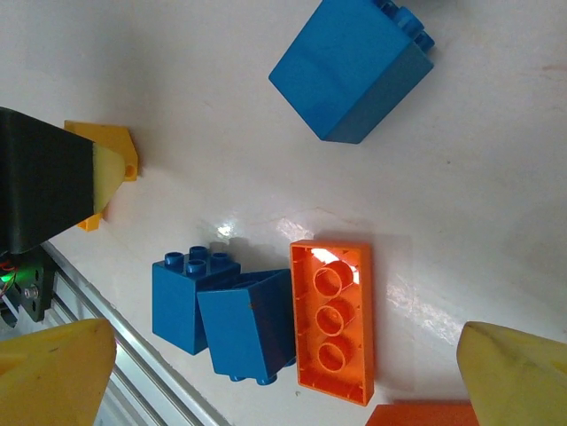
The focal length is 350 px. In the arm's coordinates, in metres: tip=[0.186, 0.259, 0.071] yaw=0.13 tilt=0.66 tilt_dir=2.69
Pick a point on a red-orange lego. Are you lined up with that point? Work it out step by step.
Red-orange lego: pixel (331, 271)
Spot straight below the gripper: (356, 286)
Error right in the image ~ -0.010 m
Error up in the image ~ 0.004 m
Image right, in the arm's axes = (cos(yaw), sin(yaw)) = (cos(0.13), sin(0.13)) = (0.992, 0.130)
Image up, in the arm's axes = (-sin(yaw), cos(yaw)) = (-0.130, 0.992)
Move = error right * image right + error up * image up = -0.010 * (0.992, 0.130) + 0.004 * (-0.130, 0.992) = (-0.010, 0.003) m
Target = tip + move = (0.186, 0.259) + (-0.010, 0.003) = (0.176, 0.262) m
Length of the move = sqrt((-0.010)**2 + 0.003**2) = 0.010 m
Lined up (within 0.02 m)? 0.010 < 0.02, so yes
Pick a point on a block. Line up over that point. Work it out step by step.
Block: pixel (246, 314)
Spot straight below the gripper: (356, 286)
Error right in the image ~ -0.039 m
Error up in the image ~ -0.014 m
Image right, in the arm's axes = (cos(yaw), sin(yaw)) = (cos(0.13), sin(0.13)) = (0.992, 0.130)
Image up, in the arm's axes = (-sin(yaw), cos(yaw)) = (-0.130, 0.992)
Move = error right * image right + error up * image up = -0.039 * (0.992, 0.130) + (-0.014) * (-0.130, 0.992) = (-0.037, -0.019) m
Target = tip + move = (0.186, 0.259) + (-0.037, -0.019) = (0.149, 0.240) m
Length of the move = sqrt((-0.037)**2 + (-0.019)**2) = 0.042 m
Lined up before moving (within 0.02 m)? 0.042 >= 0.02, so no
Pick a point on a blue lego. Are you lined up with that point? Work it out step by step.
Blue lego: pixel (357, 58)
Spot straight below the gripper: (356, 286)
Error right in the image ~ 0.007 m
Error up in the image ~ 0.078 m
Image right, in the arm's axes = (cos(yaw), sin(yaw)) = (cos(0.13), sin(0.13)) = (0.992, 0.130)
Image up, in the arm's axes = (-sin(yaw), cos(yaw)) = (-0.130, 0.992)
Move = error right * image right + error up * image up = 0.007 * (0.992, 0.130) + 0.078 * (-0.130, 0.992) = (-0.003, 0.078) m
Target = tip + move = (0.186, 0.259) + (-0.003, 0.078) = (0.183, 0.337) m
Length of the move = sqrt((-0.003)**2 + 0.078**2) = 0.078 m
Lined up (within 0.02 m)? 0.078 >= 0.02, so no
